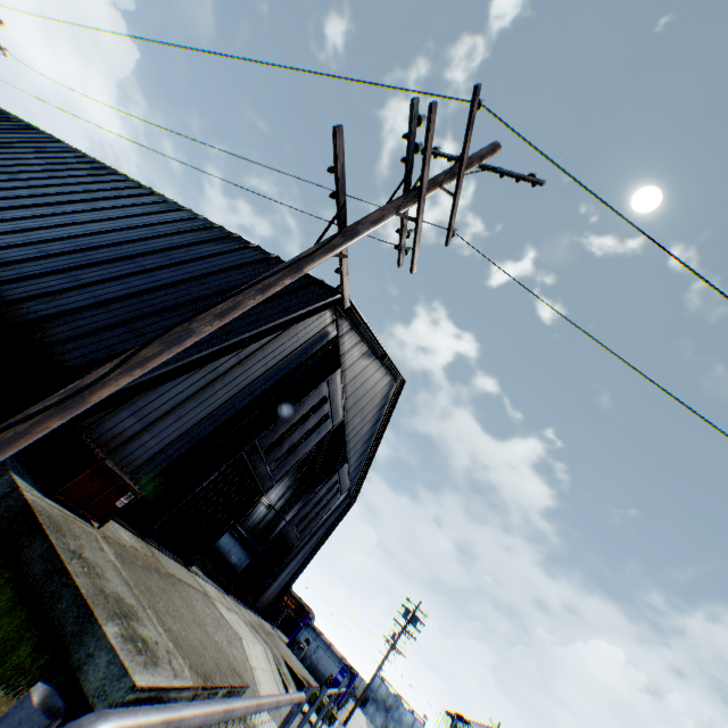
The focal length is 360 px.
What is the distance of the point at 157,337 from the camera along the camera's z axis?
10.3 feet

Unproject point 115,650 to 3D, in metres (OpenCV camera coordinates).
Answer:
(-3.68, 4.23, 5.38)

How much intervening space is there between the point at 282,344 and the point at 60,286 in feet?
25.2

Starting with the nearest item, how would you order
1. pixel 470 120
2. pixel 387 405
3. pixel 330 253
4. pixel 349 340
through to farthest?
pixel 330 253
pixel 470 120
pixel 349 340
pixel 387 405

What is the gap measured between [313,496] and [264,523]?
11.4 metres

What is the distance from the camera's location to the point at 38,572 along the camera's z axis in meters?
6.05

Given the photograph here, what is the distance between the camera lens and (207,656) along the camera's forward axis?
8.85 m

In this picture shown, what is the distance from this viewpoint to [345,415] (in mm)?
21516

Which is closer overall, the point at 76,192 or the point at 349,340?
the point at 349,340

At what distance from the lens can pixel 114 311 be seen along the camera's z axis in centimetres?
1186

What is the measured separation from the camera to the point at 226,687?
860cm

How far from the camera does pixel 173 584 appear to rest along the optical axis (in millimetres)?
11617

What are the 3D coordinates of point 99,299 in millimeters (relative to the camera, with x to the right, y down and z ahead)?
(-8883, -2159, 12227)

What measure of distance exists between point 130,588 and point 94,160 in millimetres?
27923

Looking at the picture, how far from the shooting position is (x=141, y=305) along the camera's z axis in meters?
12.3

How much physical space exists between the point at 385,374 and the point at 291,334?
1075cm

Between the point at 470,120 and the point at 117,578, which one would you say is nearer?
the point at 470,120

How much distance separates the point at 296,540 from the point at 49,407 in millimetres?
26300

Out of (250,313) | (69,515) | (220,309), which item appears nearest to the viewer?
(220,309)

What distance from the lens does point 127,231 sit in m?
16.7

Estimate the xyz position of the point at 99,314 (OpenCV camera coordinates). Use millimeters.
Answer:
(-8435, -1578, 11609)

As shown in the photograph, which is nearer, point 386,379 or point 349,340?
point 349,340

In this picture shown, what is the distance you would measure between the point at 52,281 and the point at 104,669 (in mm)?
12564
